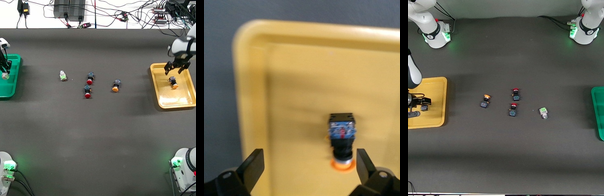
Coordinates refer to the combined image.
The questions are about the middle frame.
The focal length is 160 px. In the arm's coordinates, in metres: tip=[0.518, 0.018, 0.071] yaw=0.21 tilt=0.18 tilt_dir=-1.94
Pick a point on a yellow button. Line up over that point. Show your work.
Yellow button: at (341, 137)
Where the gripper would land: (314, 124)
Gap right in the image ~ 0.038 m
Gap up in the image ~ -0.003 m
Image right, in the arm's axes = (cos(yaw), sin(yaw)) = (cos(0.21), sin(0.21)) = (0.978, 0.208)
Image up, in the arm's axes = (-sin(yaw), cos(yaw)) = (-0.208, 0.978)
Move = gap right * image right + gap up * image up = 0.038 * (0.978, 0.208) + (-0.003) * (-0.208, 0.978) = (0.038, 0.005) m
New position = tip + move = (0.518, 0.018) + (0.038, 0.005) = (0.556, 0.023) m
Distance to move = sqrt(0.038**2 + 0.005**2) = 0.038 m
Already lined up (within 0.02 m)? 0.038 >= 0.02, so no
